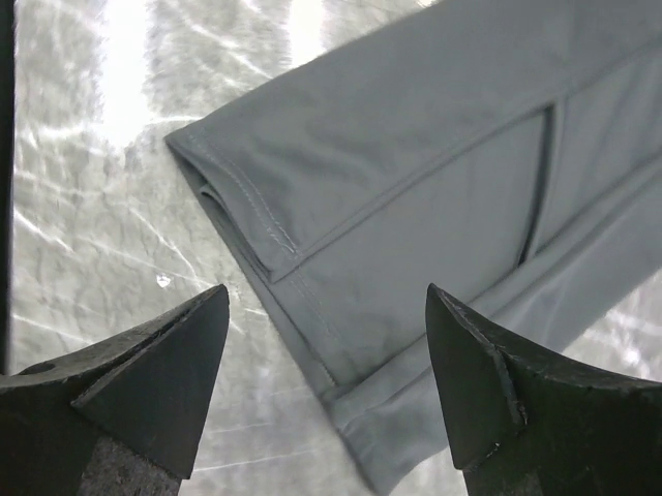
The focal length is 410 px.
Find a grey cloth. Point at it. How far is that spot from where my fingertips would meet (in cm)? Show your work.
Where the fingertips would meet: at (324, 296), depth ≈ 14.9 cm
Grey cloth: at (470, 150), depth ≈ 27.5 cm
Ahead = object depth - fingertip depth = 27.5 - 14.9 = 12.6 cm
Right of the fingertips ≈ 9.4 cm
Down from the fingertips ≈ -8.3 cm
Straight-line distance = √(ahead² + right² + down²) = √(12.6² + 9.4² + (-8.3)²) = 17.8 cm
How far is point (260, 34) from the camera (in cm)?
23.2
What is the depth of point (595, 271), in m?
0.313
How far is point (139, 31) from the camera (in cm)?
21.5
